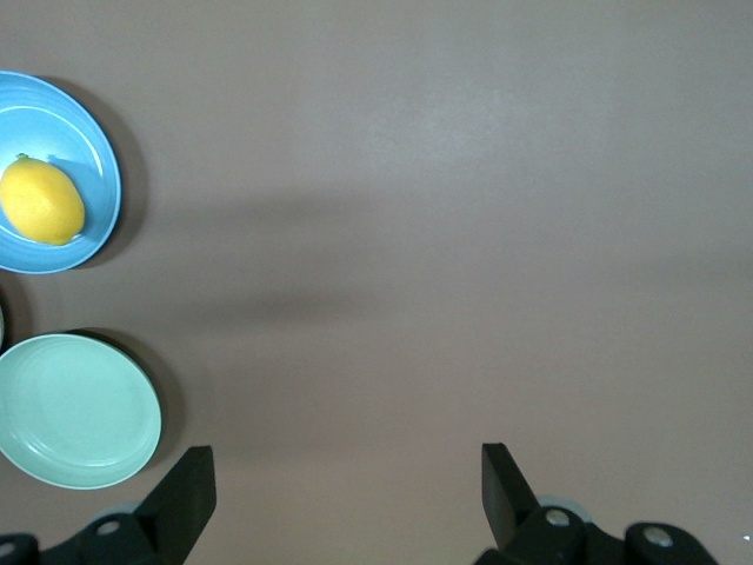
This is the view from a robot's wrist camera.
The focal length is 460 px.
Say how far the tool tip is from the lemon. approximately 16.8 in
